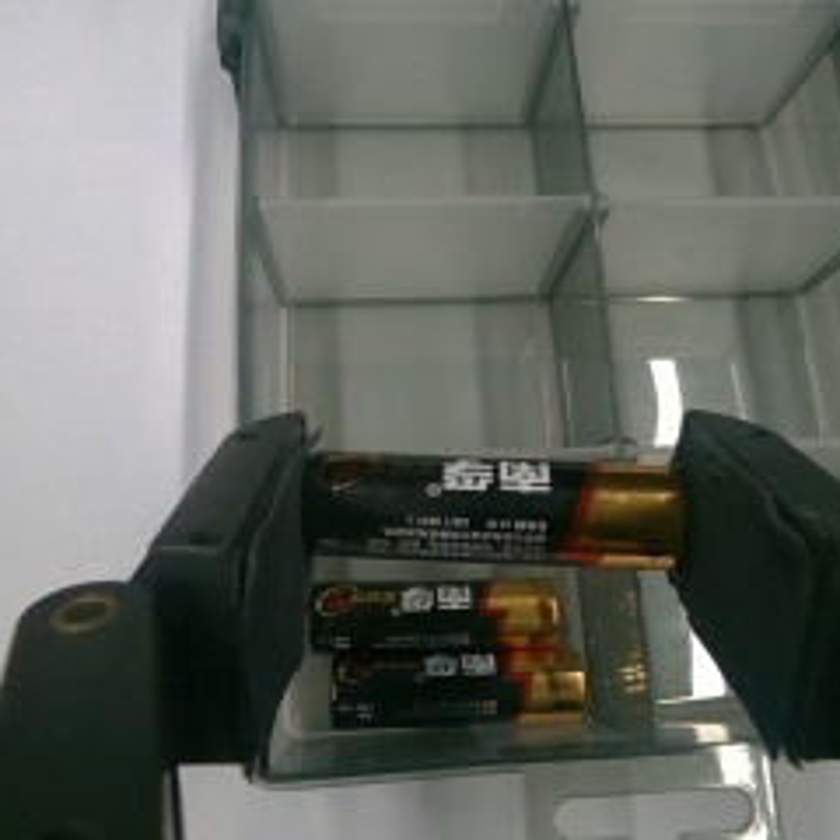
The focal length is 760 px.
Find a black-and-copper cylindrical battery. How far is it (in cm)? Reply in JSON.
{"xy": [393, 505], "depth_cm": 9.0}
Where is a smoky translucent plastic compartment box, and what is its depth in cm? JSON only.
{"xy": [582, 236], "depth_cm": 14.7}
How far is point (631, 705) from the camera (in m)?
0.127
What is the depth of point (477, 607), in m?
0.146
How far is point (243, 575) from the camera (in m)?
0.069
